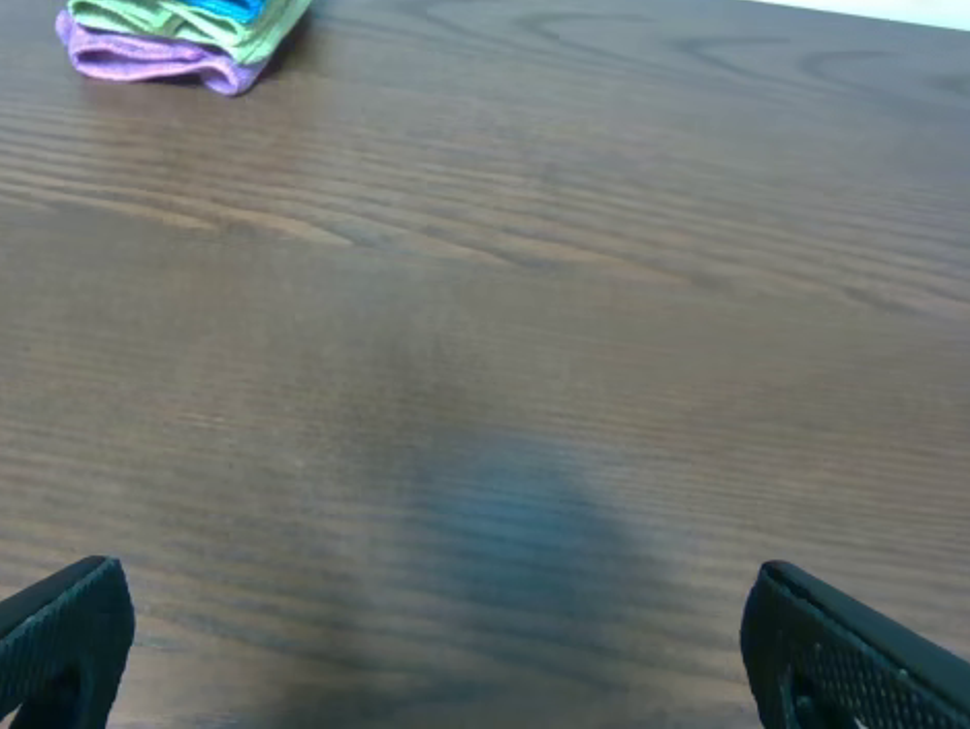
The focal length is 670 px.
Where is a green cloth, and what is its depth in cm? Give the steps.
Location: (135, 15)
Edge pixels: (79, 24), (294, 24)
Size in pixels = 294 - 79 = 215 px
Physical size ≈ 11.1 cm
Distance = focal length · physical size / size in pixels = 670 · 11.1 / 215 = 34.6 cm
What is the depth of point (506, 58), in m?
0.43
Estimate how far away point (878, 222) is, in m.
0.36
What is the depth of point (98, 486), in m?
0.22
